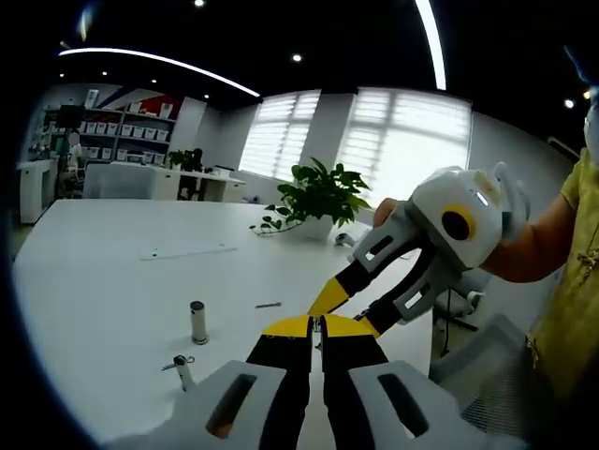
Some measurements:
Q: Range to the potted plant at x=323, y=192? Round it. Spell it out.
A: seventy-eight centimetres
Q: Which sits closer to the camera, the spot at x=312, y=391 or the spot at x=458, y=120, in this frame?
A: the spot at x=312, y=391
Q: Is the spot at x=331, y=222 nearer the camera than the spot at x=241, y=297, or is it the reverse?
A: the spot at x=241, y=297
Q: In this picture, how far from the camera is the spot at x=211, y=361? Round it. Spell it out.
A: eighteen centimetres
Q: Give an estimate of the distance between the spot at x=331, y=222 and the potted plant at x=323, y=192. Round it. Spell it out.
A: fourteen centimetres
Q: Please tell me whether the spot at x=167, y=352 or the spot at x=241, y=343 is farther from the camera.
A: the spot at x=241, y=343
